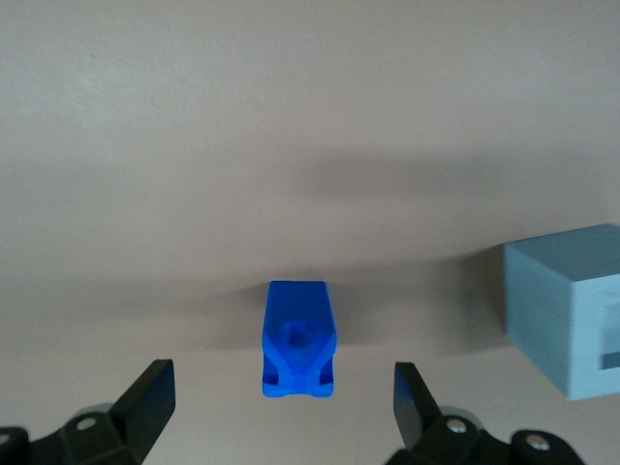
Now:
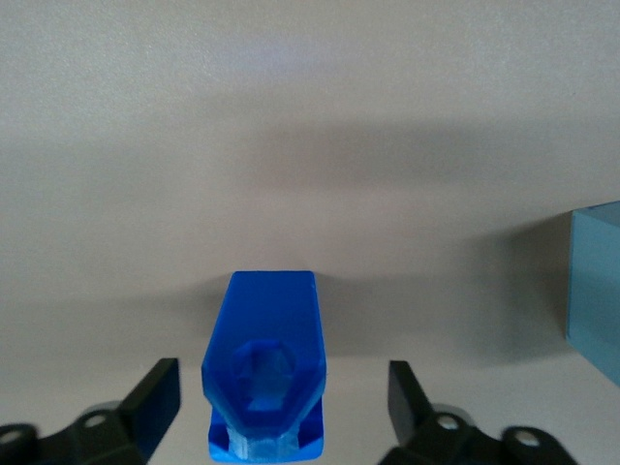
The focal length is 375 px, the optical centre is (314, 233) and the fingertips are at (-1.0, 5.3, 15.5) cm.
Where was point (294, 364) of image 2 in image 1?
[316, 336]
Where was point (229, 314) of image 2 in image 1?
[274, 307]
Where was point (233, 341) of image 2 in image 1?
[280, 322]
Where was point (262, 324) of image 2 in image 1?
[296, 313]
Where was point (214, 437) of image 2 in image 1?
[267, 380]
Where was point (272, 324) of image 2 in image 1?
[302, 313]
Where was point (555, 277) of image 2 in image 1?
[495, 289]
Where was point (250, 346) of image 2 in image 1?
[289, 325]
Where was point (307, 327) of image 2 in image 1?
[323, 315]
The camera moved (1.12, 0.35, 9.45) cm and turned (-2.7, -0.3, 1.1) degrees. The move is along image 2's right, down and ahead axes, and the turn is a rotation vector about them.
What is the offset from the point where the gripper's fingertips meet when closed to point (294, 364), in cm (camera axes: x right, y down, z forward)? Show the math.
Match in image 1: (316, 336)
Lens distortion: small
With the camera's turn undone = (316, 336) rotated by (2.7, 0.3, -1.1) degrees = (320, 317)
Disparity in y = 317 - 364 = -47 px
Pixels from centre = 317 - 233 = 84 px
Depth = (focal length × move down - pixels from centre × move ahead) / disparity = (375 × 0.35 - 84 × 9.45) / (-47) = (131.25 - 793.8) / (-47) = -662.55 / (-47) = 14.1 cm
Right of the camera = (x - centre x) × depth / focal length = (294 - 314) × 14.1 / 375 = -0.8 cm
Down from the camera = (y - centre y) × depth / focal length = (364 - 233) × 14.1 / 375 = 4.9 cm
From the fingertips = (right, down, depth) - fingertips = (-0.8, 4.9, 14.1) - (-1.0, 5.3, 15.5) = (0.2, -0.4, -1.4) cm
Between the fingers? yes
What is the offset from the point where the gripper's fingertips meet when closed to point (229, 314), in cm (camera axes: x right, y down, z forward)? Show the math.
Match in image 1: (274, 307)
Lens distortion: small
With the camera's turn undone = (274, 307) rotated by (2.7, 0.3, -1.1) degrees = (278, 289)
Disparity in x = 278 - 229 = 49 px
Pixels from centre = 278 - 314 = -36 px
Depth = (focal length × move right - pixels from centre × move ahead) / disparity = (375 × 1.12 - (-36) × 9.45) / 49 = (420 - (-340.2)) / 49 = 760.2 / 49 = 15.5 cm
Right of the camera = (x - centre x) × depth / focal length = (229 - 314) × 15.5 / 375 = -3.5 cm
Down from the camera = (y - centre y) × depth / focal length = (314 - 233) × 15.5 / 375 = 3.3 cm
From the fingertips = (right, down, depth) - fingertips = (-3.5, 3.3, 15.5) - (-1.0, 5.3, 15.5) = (-2.5, -2.0, 0.0) cm
Between the fingers? no
